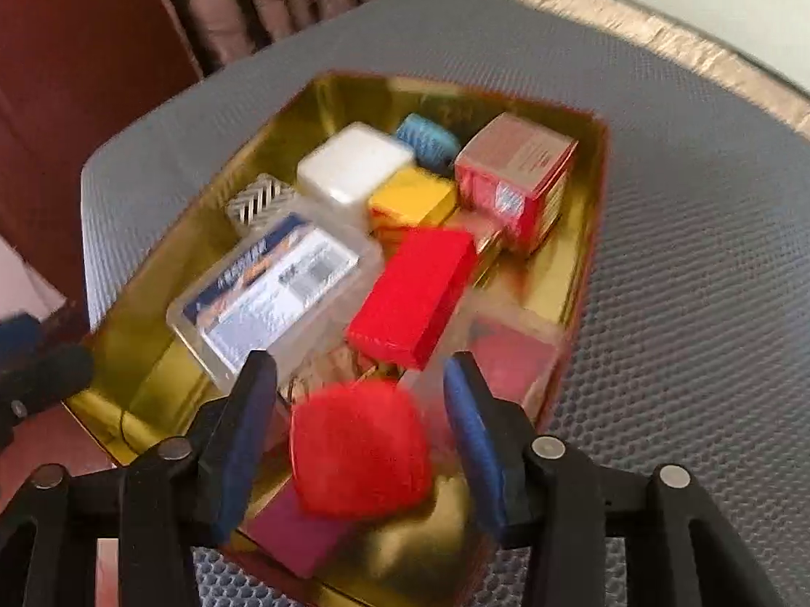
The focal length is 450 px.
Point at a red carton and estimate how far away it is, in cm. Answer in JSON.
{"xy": [399, 323], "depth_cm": 17.2}
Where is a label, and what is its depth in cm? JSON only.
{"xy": [295, 263], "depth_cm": 19.6}
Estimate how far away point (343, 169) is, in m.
0.238
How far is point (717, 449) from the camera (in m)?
0.136
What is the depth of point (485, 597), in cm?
13.0
